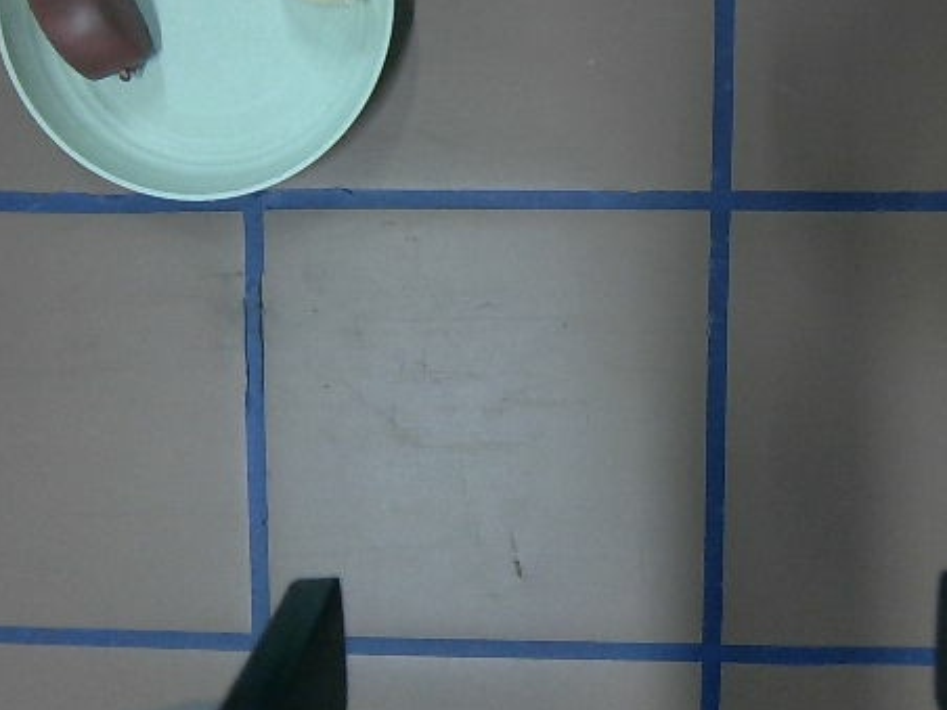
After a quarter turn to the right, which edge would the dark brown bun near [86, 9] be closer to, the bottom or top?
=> top
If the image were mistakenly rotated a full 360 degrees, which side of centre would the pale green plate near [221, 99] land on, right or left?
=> left
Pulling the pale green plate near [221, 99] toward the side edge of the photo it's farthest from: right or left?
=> right
